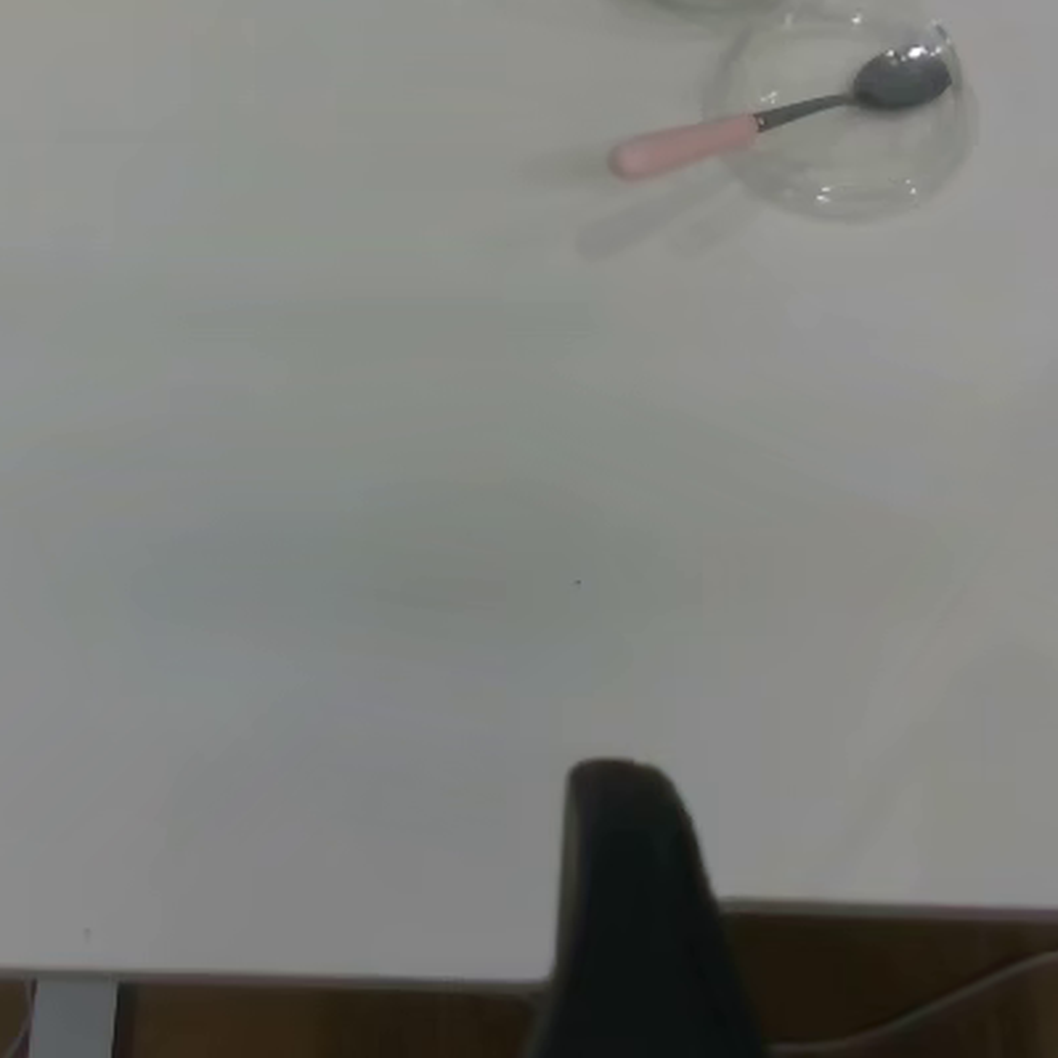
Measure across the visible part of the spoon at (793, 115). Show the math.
True span ≈ 12.4 cm
Edge pixels: (616, 174), (948, 64)
Apparent span = √((948 − 616)² + (174 − 64)²) = 350 px
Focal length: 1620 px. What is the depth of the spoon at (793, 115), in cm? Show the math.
Depth = focal length × true span / apparent span = 1620 × 12.4 / 350 = 57.4 cm
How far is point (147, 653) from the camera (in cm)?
49.9
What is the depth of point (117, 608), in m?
0.505
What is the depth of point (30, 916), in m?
0.468
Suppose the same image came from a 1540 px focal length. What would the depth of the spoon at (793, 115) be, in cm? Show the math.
Depth = focal length × true span / apparent span = 1540 × 12.4 / 350 = 54.6 cm
